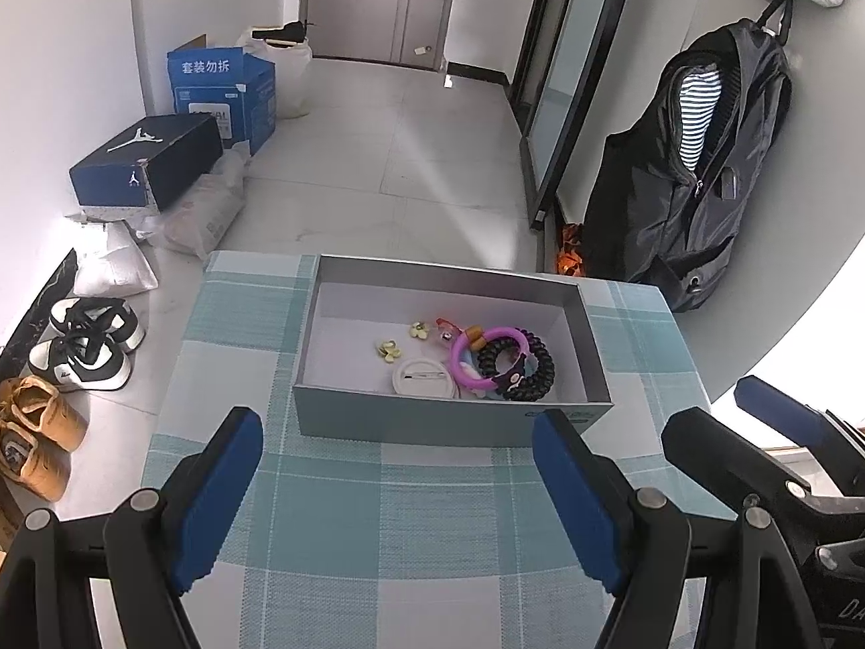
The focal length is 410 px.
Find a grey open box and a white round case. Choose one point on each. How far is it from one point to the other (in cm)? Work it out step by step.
Grey open box: at (496, 422), depth ≈ 22.3 cm
White round case: at (425, 378), depth ≈ 27.3 cm
Gap in the image plane ≈ 4.2 cm
Depth gap = 27.3 - 22.3 = 5.0 cm
Total distance = √(gap in the image plane² + depth gap²) = √(4.2² + 5.0²) = 6.5 cm
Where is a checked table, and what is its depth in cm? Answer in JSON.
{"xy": [396, 558], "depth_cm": 20.4}
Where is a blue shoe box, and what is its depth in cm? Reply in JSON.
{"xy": [149, 162], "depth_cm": 71.2}
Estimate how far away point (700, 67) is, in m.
0.314
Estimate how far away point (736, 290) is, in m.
0.423
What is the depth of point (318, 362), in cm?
27.7
